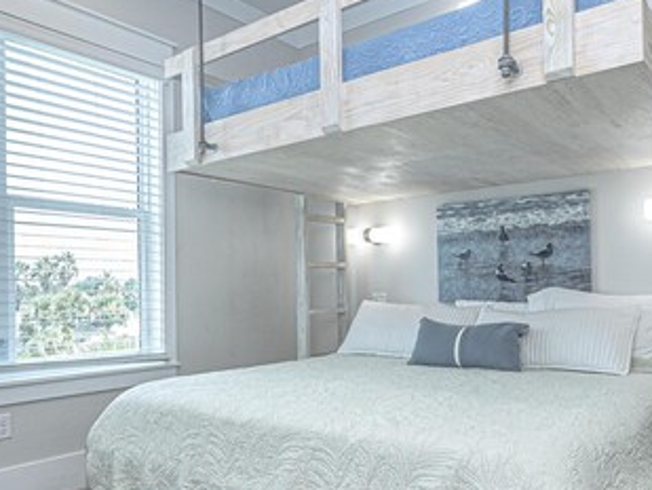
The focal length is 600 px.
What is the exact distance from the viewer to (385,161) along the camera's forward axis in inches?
118

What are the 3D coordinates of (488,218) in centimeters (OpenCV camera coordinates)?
(98, -15, 369)

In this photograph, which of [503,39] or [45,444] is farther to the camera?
[45,444]

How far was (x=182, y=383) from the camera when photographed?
256 cm

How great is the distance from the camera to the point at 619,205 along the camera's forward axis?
3.28m

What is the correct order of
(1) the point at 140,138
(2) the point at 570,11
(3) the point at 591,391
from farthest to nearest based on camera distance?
1. (1) the point at 140,138
2. (3) the point at 591,391
3. (2) the point at 570,11

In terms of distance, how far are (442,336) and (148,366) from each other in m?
1.66

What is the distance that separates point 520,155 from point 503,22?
3.37 ft

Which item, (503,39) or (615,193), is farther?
(615,193)

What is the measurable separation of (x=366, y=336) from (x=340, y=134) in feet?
4.82

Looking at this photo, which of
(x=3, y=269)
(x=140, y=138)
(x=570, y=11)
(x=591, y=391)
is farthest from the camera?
(x=140, y=138)

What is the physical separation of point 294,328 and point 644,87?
117 inches

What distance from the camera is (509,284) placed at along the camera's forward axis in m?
3.56

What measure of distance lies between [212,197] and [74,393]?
1462mm

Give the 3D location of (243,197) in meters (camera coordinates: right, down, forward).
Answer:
(-0.56, -0.31, 4.08)

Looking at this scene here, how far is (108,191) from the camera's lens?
11.0ft

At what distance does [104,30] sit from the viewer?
3338 millimetres

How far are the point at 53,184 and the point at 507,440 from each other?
256 centimetres

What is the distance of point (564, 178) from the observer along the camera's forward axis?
11.3 ft

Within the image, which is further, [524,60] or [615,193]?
[615,193]

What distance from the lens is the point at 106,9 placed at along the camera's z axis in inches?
133

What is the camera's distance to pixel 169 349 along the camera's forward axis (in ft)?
11.6

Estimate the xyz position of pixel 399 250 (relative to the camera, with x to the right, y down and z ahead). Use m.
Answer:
(0.50, 0.05, 4.18)
